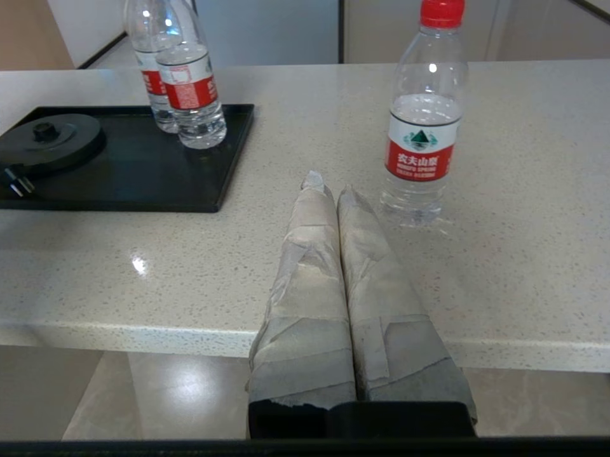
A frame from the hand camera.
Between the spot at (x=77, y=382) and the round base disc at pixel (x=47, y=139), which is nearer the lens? The round base disc at pixel (x=47, y=139).
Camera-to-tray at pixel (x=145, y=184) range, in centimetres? Approx. 49 cm.
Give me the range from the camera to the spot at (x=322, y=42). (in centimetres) Approx. 173 cm.
